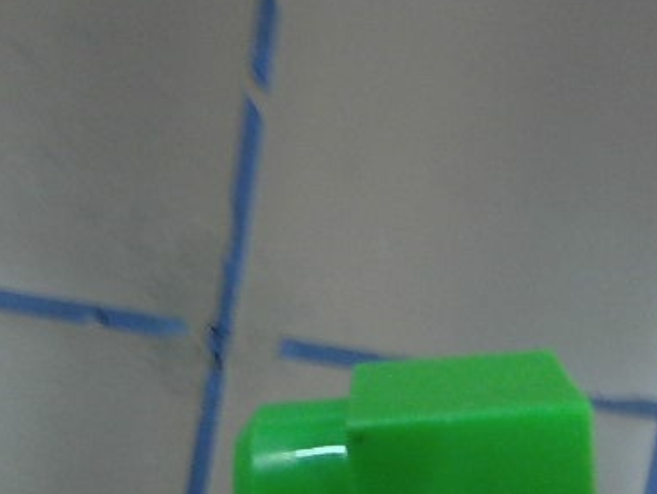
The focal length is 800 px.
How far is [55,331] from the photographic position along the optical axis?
1.281 feet

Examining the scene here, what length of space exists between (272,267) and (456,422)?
10.87 inches

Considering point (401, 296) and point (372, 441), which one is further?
point (401, 296)

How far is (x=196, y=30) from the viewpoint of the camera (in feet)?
1.266

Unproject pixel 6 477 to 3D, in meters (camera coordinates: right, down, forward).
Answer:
(-0.158, 0.113, 0.394)

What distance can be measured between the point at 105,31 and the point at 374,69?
5.02 inches

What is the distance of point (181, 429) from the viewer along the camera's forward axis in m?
0.398

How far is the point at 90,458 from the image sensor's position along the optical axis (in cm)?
39.6

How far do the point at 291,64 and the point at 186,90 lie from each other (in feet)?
0.169

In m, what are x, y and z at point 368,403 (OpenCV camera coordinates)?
(0.007, 0.026, 0.133)

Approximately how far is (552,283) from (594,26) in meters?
0.130

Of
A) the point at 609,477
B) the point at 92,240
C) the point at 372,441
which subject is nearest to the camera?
the point at 372,441

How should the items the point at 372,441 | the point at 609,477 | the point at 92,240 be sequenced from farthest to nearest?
the point at 609,477
the point at 92,240
the point at 372,441

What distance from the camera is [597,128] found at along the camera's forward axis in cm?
40.3

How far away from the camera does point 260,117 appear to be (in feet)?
1.284

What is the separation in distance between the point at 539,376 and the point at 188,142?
0.282 meters

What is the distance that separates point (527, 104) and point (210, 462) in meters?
0.239

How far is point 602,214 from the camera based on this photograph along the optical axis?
406 mm

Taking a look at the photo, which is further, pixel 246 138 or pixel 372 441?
pixel 246 138

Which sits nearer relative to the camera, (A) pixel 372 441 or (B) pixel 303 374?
(A) pixel 372 441

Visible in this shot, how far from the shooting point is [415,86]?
39.5cm

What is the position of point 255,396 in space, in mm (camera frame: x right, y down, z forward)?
(-37, 75, 399)

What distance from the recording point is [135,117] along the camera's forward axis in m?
0.387
